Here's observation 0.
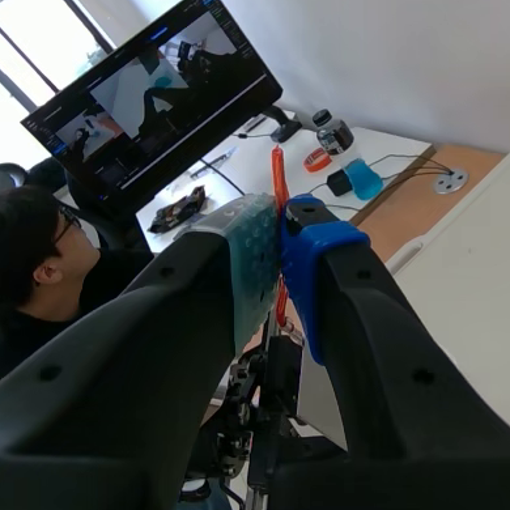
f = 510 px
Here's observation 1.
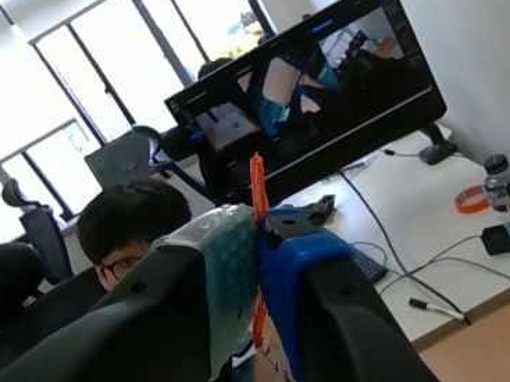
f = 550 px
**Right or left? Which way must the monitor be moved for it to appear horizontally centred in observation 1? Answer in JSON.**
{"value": "left"}

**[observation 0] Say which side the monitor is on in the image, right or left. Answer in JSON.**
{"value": "left"}

